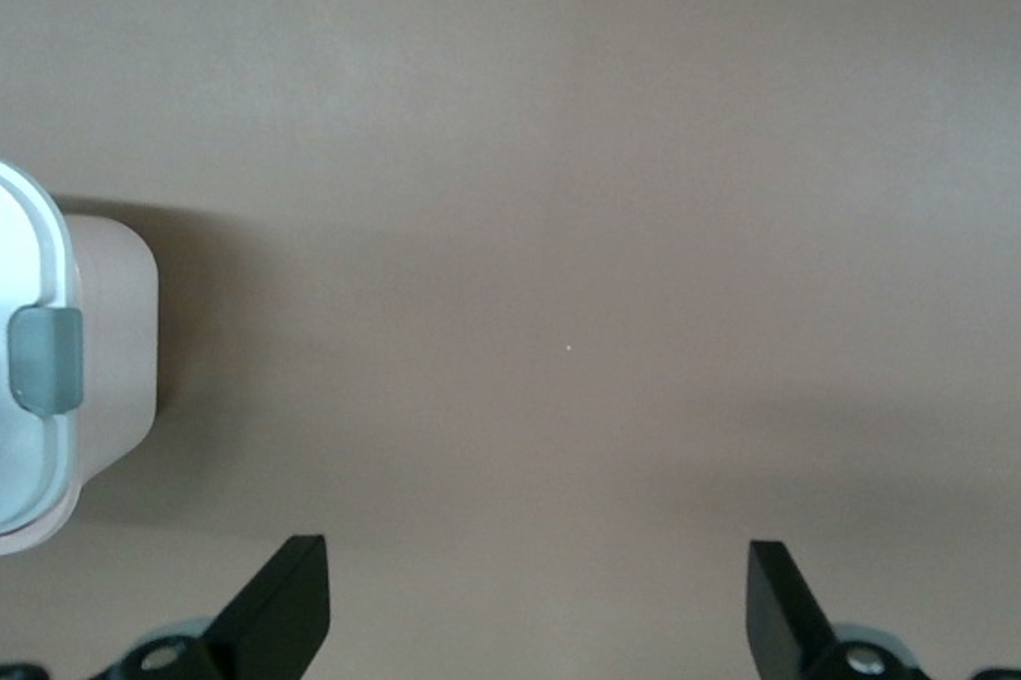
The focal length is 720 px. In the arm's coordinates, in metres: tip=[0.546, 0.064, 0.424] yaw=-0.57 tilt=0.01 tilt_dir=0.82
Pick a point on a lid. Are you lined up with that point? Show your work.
Lid: at (41, 338)
Where the gripper would land: (573, 318)
Error right in the image ≈ -0.312 m
Error up in the image ≈ 0.015 m (as if seen from straight overhead; perspective puts the point's pixel below the landing spot)
Image right, in the arm's axes = (cos(yaw), sin(yaw)) = (cos(-0.57), sin(-0.57)) = (0.842, -0.540)
Image up, in the arm's axes = (-sin(yaw), cos(yaw)) = (0.540, 0.842)
Move = error right × image right + error up × image up = -0.312 × (0.842, -0.540) + 0.015 × (0.540, 0.842) = (-0.255, 0.181) m
New position = tip + move = (0.546, 0.064) + (-0.255, 0.181) = (0.291, 0.245) m
Distance to move = √((-0.255)² + 0.181²) = 0.313 m
Lined up (within 0.02 m)? 0.313 ≥ 0.02, so no
